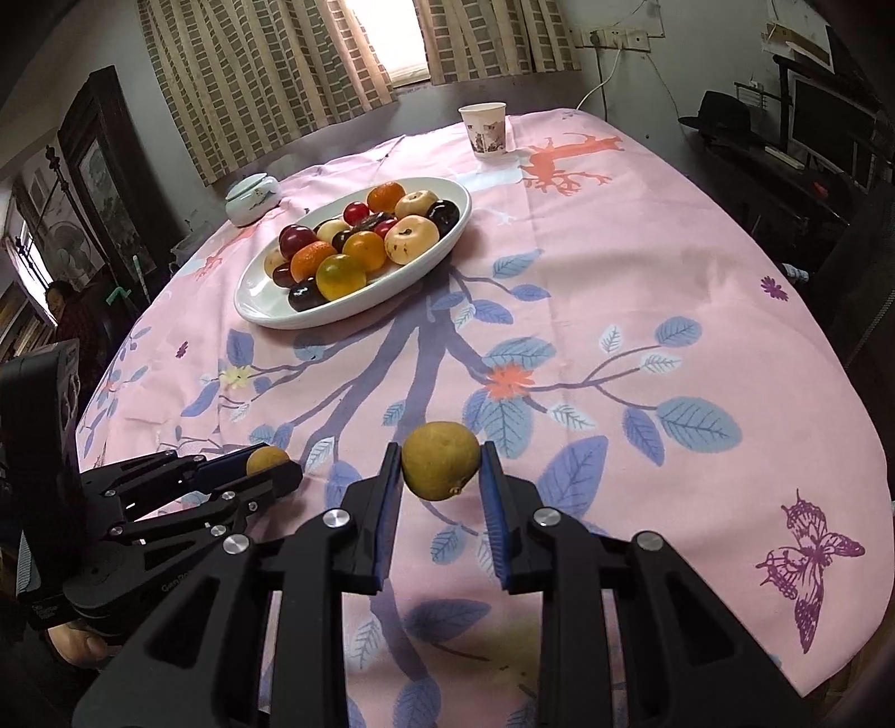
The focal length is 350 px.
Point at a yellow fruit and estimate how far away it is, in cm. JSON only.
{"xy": [439, 456], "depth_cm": 10.6}
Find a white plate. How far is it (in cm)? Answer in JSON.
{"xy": [259, 299], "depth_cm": 31.6}
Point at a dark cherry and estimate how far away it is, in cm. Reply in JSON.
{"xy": [442, 213], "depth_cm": 28.2}
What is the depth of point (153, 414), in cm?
26.9
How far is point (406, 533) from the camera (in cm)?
14.7
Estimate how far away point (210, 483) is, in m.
0.152
